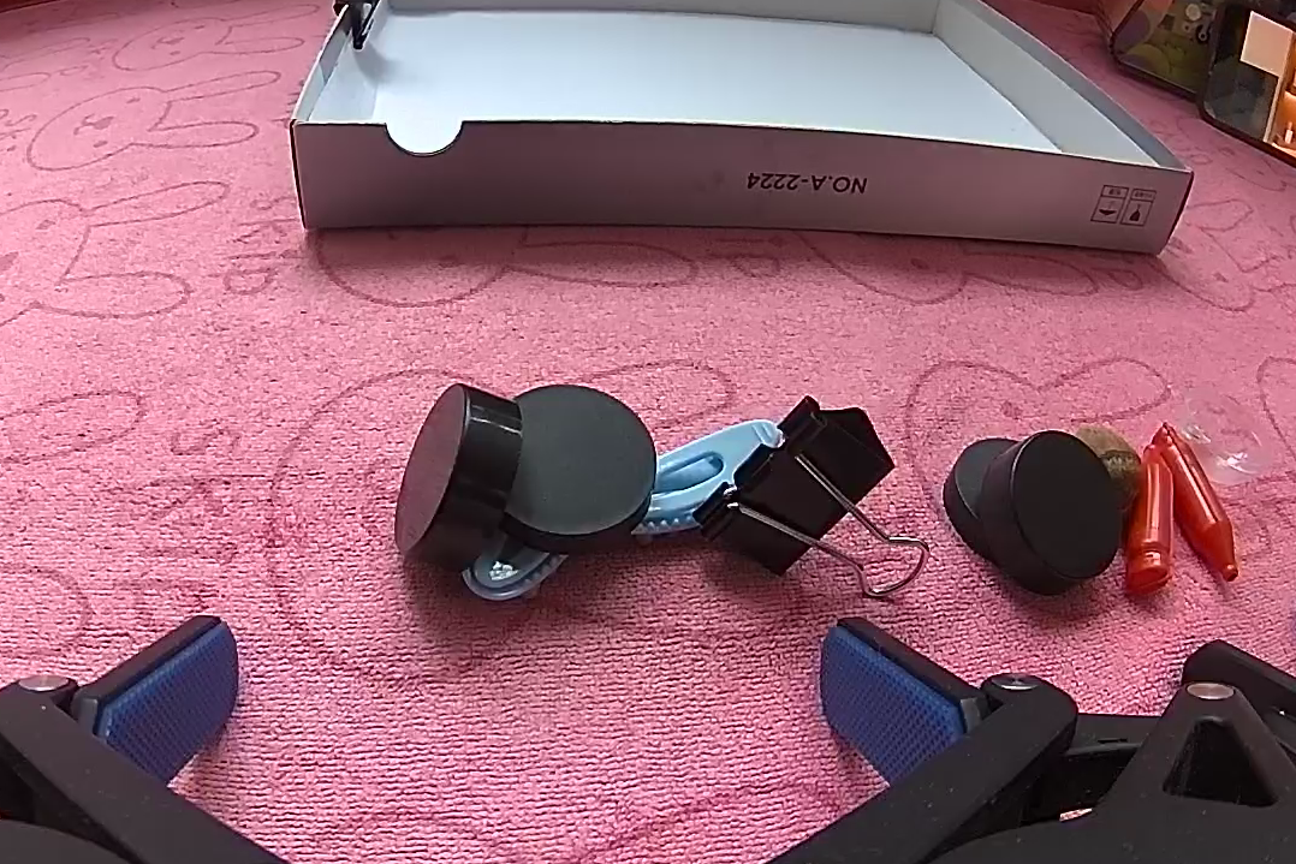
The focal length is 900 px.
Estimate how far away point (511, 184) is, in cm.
24.6
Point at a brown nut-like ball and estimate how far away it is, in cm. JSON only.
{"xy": [1124, 466], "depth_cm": 17.0}
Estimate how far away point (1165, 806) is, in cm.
6.0
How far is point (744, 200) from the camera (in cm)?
25.0
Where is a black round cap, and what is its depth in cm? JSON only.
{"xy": [463, 462], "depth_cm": 14.9}
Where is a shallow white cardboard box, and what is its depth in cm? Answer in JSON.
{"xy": [516, 82], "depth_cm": 33.8}
